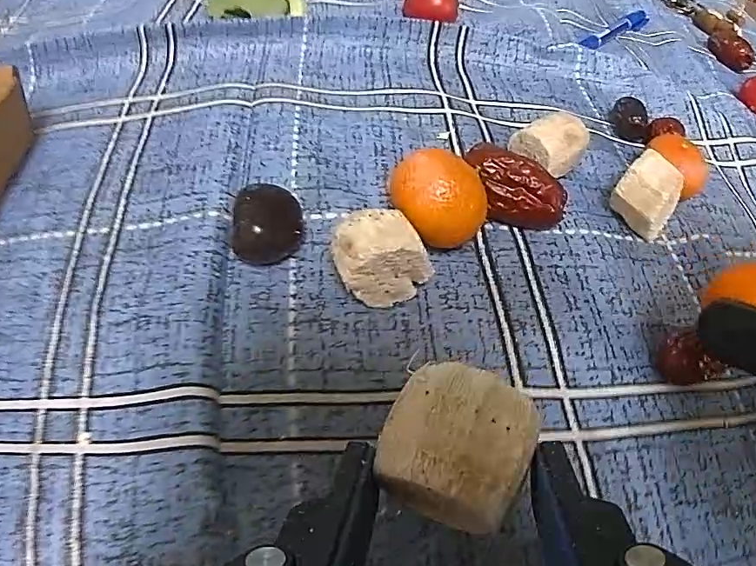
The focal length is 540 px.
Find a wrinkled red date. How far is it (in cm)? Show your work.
Location: (516, 186)
Opposite edges: (504, 223), (521, 154)
Size in pixels = √((521 - 504)² + (223 - 154)²) = 71 px
Real size ≈ 2.7 cm
Depth = focal length × real size / size in pixels = 540 × 2.7 / 71 = 20.5 cm
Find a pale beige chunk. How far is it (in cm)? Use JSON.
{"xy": [458, 458], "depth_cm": 10.4}
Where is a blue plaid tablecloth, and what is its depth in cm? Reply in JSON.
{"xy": [179, 341], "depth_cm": 14.9}
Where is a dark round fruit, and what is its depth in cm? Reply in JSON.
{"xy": [266, 223], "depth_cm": 16.3}
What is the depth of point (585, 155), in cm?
24.0
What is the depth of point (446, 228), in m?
0.173
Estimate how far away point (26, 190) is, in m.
0.167
